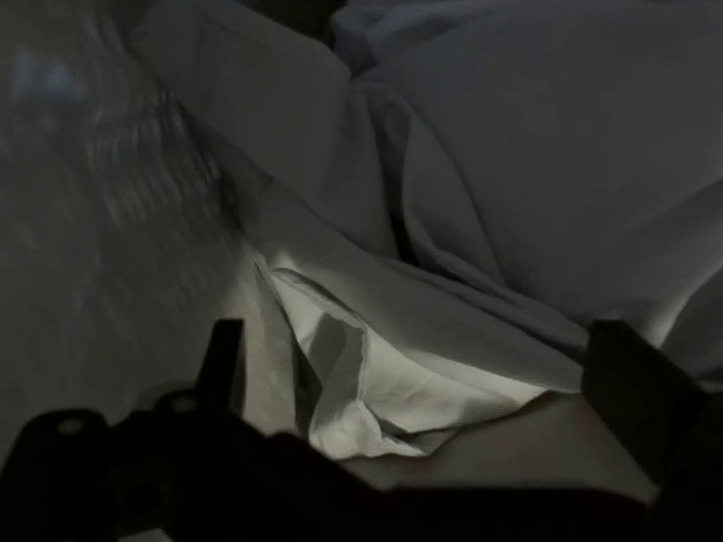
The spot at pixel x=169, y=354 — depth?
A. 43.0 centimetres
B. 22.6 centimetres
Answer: B
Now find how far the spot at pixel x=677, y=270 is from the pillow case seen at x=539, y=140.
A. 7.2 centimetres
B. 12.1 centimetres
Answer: A
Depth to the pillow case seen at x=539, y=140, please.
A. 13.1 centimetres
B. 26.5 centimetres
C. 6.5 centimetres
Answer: B
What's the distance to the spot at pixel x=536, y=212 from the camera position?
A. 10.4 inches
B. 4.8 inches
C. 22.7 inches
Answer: A
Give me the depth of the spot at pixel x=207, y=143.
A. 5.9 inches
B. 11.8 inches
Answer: B
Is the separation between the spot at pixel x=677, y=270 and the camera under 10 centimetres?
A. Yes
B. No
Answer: B
